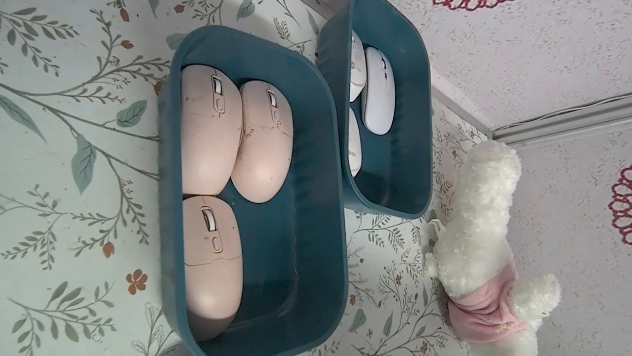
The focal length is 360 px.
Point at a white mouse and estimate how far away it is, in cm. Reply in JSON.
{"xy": [379, 92], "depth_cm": 48.9}
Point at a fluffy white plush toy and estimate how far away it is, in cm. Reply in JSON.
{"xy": [499, 307], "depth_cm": 48.0}
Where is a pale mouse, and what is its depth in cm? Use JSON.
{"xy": [264, 157], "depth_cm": 34.5}
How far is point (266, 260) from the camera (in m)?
0.365
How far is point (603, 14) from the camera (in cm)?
49.7
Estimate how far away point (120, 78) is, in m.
0.295
